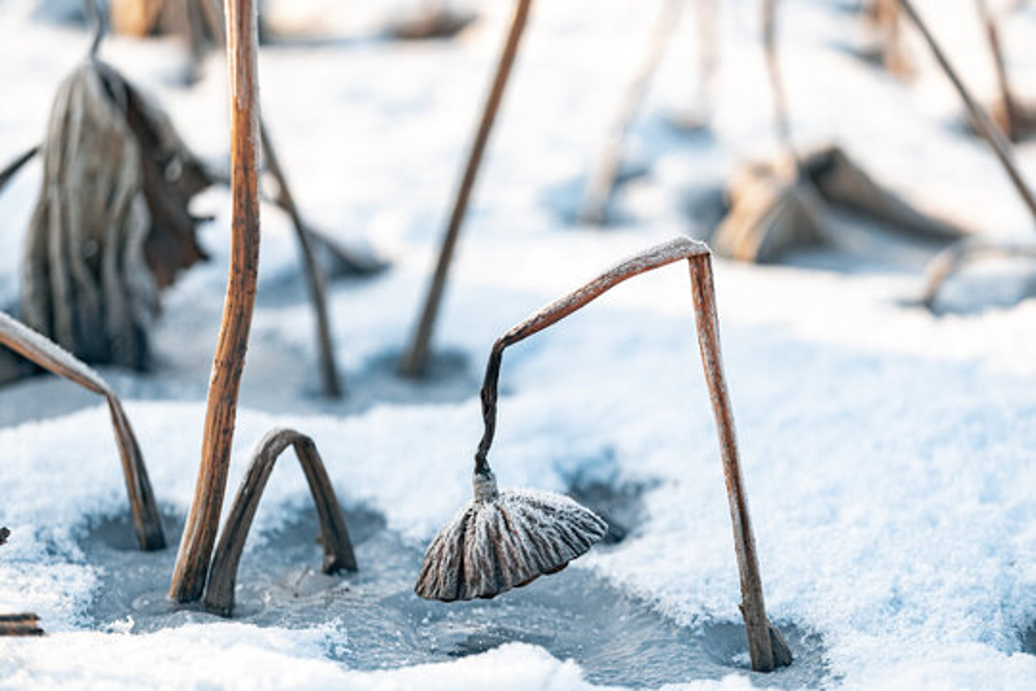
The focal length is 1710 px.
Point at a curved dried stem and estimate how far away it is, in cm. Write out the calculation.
Pixel: (722, 411)
Endpoints: (599, 277), (787, 661)
Span in the image = sqrt((787 - 599)^2 + (661 - 277)^2) = 428 px
True span: about 22.3 cm
Depth = focal length * true span / span in the image = 1710 * 22.3 / 428 = 89.1 cm
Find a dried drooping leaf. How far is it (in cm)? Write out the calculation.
Pixel: (106, 219)
Endpoints: (94, 361), (117, 73)
Span in the image = sqrt((117 - 94)^2 + (361 - 73)^2) = 289 px
True span: about 24.6 cm
Depth = focal length * true span / span in the image = 1710 * 24.6 / 289 = 145.6 cm
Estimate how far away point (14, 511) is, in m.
1.059
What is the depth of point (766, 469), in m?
1.164
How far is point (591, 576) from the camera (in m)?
1.064
